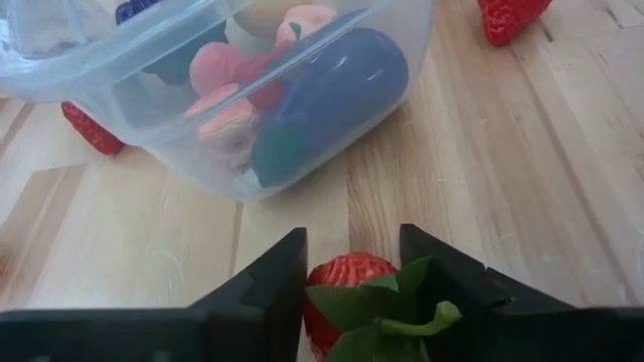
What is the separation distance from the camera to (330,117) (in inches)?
4.22

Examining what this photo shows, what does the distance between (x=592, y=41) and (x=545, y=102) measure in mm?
37

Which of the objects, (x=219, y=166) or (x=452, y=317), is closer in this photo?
(x=452, y=317)

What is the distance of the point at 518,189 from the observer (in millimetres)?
109

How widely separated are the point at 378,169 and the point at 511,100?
0.06 meters

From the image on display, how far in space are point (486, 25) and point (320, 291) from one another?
0.431ft

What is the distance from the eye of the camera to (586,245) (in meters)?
0.10

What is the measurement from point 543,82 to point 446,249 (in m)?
0.09

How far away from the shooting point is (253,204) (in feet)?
0.43

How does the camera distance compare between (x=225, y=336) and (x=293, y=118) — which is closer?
(x=225, y=336)

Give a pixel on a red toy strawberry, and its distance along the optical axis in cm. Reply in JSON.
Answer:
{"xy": [346, 287], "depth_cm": 8.0}

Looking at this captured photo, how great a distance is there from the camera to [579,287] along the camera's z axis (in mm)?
91

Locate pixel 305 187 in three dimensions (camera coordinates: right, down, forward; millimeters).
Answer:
(-7, 2, 129)

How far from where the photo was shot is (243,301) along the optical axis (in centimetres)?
6.0

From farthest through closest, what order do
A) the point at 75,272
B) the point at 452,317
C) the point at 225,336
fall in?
1. the point at 75,272
2. the point at 452,317
3. the point at 225,336

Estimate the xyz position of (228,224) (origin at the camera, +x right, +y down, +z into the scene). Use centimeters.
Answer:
(-3.7, 1.6, 12.9)

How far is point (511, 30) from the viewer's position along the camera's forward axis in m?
0.14

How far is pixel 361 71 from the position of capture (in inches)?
4.01
